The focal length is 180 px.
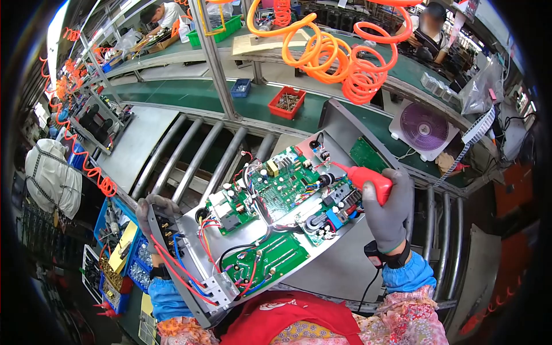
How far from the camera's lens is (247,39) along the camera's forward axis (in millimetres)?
551

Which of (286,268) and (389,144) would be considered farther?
(389,144)

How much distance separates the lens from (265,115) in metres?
0.890

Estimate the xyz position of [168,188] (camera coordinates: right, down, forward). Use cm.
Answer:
(-73.3, 13.3, 102.6)

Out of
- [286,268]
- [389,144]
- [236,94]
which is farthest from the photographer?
[236,94]

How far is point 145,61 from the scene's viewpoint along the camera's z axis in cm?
66.0

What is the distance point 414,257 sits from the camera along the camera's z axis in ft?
0.808

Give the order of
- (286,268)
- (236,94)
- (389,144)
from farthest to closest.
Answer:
(236,94)
(389,144)
(286,268)

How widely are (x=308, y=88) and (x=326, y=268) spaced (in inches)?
36.69

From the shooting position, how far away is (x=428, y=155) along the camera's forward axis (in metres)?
0.705

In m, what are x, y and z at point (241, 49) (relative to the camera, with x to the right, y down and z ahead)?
(-0.124, -0.411, 0.501)

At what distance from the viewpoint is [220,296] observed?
217mm

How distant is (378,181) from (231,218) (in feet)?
0.934

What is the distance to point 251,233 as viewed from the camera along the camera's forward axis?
37.6 cm

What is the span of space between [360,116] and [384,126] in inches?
5.80

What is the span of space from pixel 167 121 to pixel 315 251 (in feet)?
3.574

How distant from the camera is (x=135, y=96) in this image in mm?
1161

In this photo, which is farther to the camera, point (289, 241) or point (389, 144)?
point (389, 144)

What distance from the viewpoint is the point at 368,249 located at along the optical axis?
309 mm

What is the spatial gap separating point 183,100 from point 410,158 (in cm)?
144.2

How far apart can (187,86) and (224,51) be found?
776mm

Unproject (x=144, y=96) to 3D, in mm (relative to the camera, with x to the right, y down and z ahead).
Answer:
(-1193, -652, 1145)
